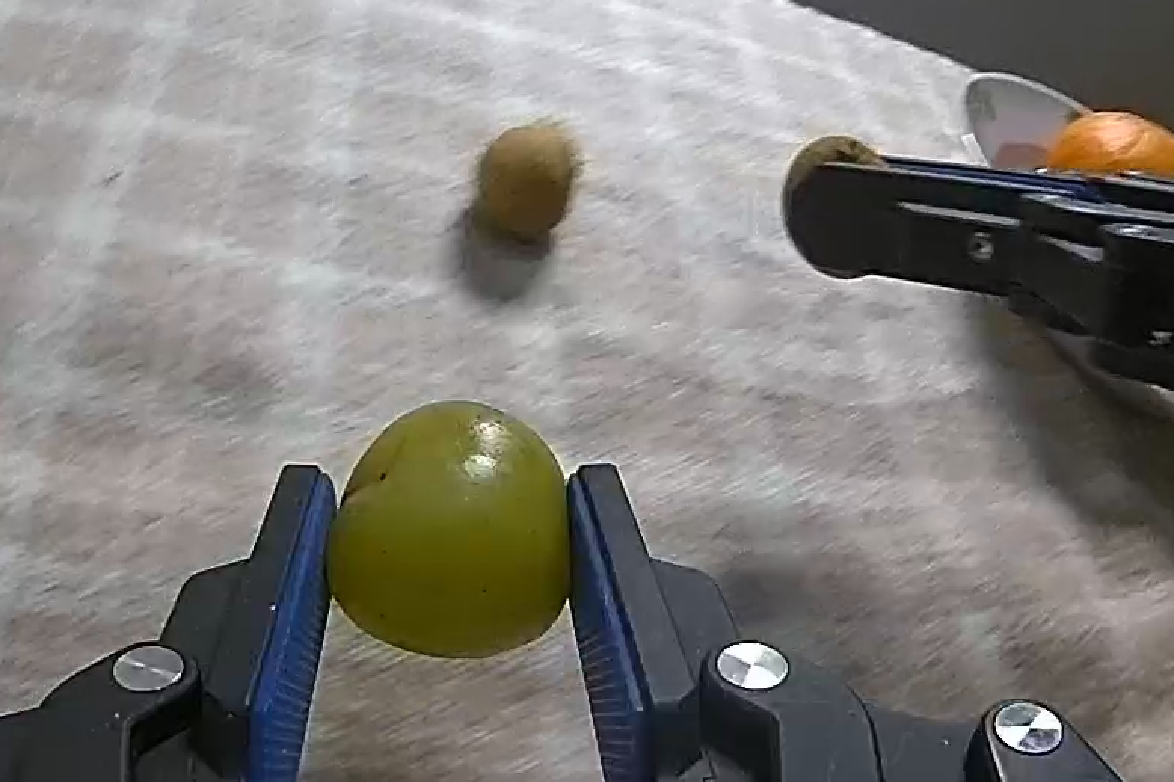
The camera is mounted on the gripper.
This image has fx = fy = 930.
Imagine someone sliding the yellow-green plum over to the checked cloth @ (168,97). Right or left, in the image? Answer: left
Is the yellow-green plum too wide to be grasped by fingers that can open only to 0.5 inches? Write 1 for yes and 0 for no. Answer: 1
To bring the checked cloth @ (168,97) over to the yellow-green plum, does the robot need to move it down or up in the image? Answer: down
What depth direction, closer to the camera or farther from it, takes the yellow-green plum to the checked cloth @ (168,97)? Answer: farther
